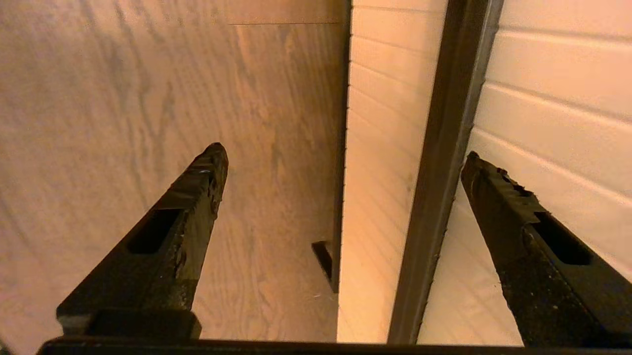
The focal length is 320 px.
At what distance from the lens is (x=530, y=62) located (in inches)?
4.42

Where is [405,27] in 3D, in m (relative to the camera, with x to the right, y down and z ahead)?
(0.051, -0.089, 0.185)

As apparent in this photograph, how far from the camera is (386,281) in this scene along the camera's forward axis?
275 millimetres

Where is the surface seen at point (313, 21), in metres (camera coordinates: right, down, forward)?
(-0.005, -0.178, 0.360)

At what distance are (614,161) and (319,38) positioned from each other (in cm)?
33.3

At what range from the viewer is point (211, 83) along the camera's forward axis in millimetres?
357

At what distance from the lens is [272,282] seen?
21.32 inches

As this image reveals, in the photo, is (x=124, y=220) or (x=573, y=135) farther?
(x=124, y=220)

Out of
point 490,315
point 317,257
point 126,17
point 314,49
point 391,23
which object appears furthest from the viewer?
point 317,257

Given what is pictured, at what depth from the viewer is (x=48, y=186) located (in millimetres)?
348

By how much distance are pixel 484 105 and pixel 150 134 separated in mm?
347

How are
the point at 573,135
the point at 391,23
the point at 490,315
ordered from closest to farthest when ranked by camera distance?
the point at 573,135, the point at 490,315, the point at 391,23

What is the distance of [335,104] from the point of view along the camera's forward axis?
42.2 cm

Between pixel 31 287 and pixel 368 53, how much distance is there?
0.489 meters

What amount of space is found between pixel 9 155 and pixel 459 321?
1.429 ft

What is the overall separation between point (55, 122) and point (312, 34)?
0.952 ft

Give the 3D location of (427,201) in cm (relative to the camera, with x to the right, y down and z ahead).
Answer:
(6.2, 1.3, 17.8)

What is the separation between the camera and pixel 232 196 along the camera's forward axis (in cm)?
43.6

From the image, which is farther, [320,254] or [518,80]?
[320,254]

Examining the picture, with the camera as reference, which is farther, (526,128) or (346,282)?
(346,282)

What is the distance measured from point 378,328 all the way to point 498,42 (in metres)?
0.277

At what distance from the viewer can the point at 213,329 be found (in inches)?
21.36

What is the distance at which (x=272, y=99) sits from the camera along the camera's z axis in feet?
1.280
